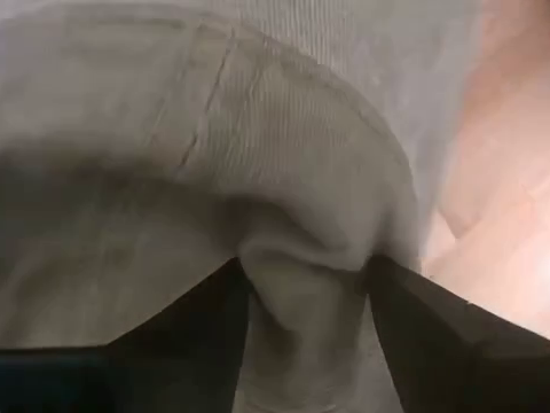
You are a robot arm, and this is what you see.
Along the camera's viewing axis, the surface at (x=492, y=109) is 124mm out.
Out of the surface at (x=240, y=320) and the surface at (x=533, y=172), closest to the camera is the surface at (x=240, y=320).
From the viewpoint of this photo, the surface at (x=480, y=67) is 120mm away.
